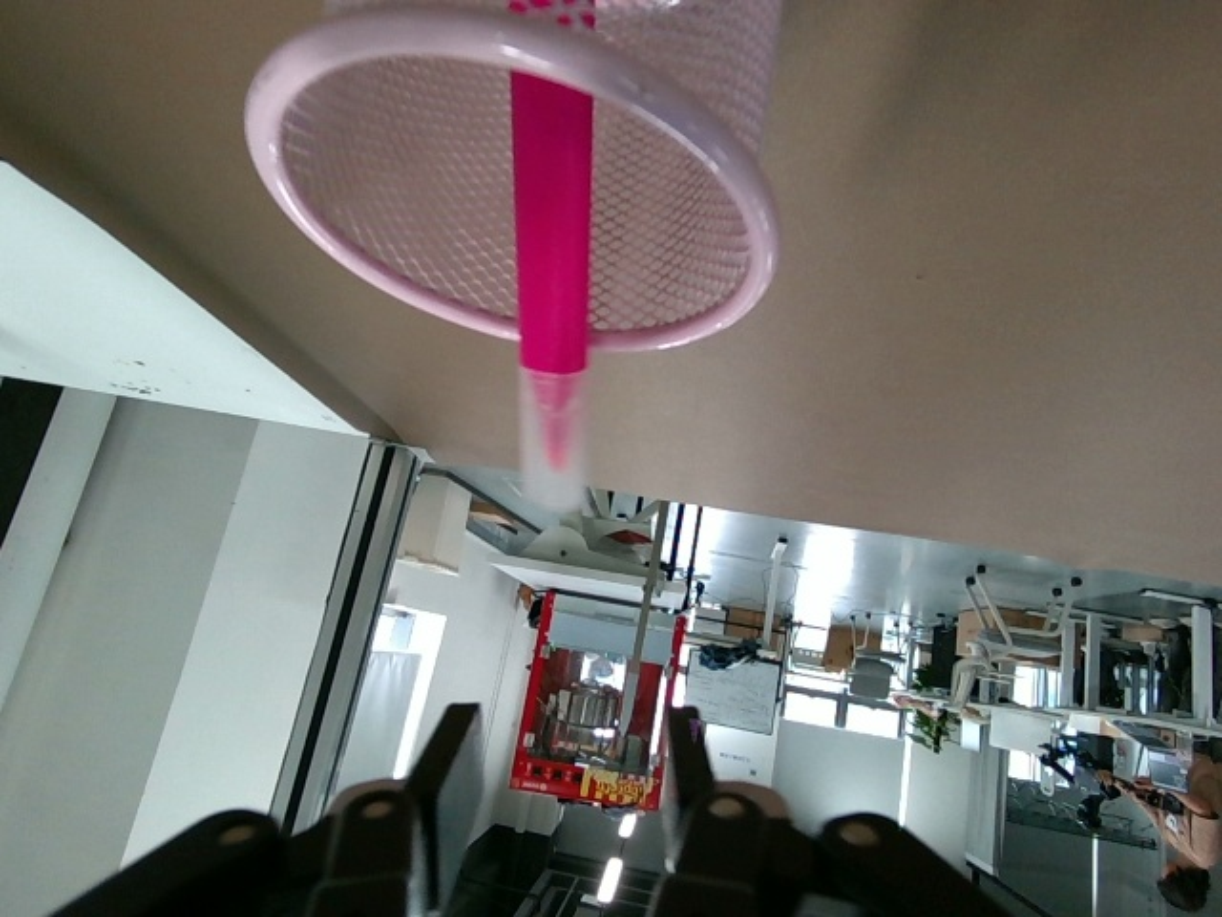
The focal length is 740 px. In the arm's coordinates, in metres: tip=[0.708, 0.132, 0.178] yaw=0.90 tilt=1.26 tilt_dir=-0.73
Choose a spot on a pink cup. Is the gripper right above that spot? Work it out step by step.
Pink cup: pixel (650, 318)
Going straight down, the gripper lands at: (698, 65)
Gap right in the picture ≈ 0.001 m
Gap up in the picture ≈ 0.020 m, ignoring height (the point only appears below the landing spot because of the viewpoint)
Picture right, in the arm's axes = (cos(yaw), sin(yaw)) = (cos(0.90), sin(0.90)) = (0.622, 0.783)
Picture up, in the arm's axes = (-sin(yaw), cos(yaw)) = (-0.783, 0.622)
Move = gap right × picture right + gap up × picture up = 0.001 × (0.622, 0.783) + 0.020 × (-0.783, 0.622) = (-0.015, 0.013) m
New position = tip + move = (0.708, 0.132) + (-0.015, 0.013) = (0.693, 0.145) m
Length of the move = √((-0.015)² + 0.013²) = 0.01985 m
Lined up (within 0.02 m)? 0.01985 < 0.02, so yes
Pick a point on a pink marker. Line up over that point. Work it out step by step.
Pink marker: pixel (550, 213)
Going straight down, the gripper lands at: (698, 65)
Gap right in the picture ≈ -0.018 m
Gap up in the picture ≈ 0.058 m, ignoring height (the point only appears below the landing spot because of the viewpoint)
Picture right, in the arm's axes = (cos(yaw), sin(yaw)) = (cos(0.90), sin(0.90)) = (0.622, 0.783)
Picture up, in the arm's axes = (-sin(yaw), cos(yaw)) = (-0.783, 0.622)
Move = gap right × picture right + gap up × picture up = -0.018 × (0.622, 0.783) + 0.058 × (-0.783, 0.622) = (-0.057, 0.022) m
New position = tip + move = (0.708, 0.132) + (-0.057, 0.022) = (0.651, 0.154) m
Length of the move = √((-0.057)² + 0.022²) = 0.061 m
Lined up before moving (within 0.02 m)? 0.061 ≥ 0.02, so no
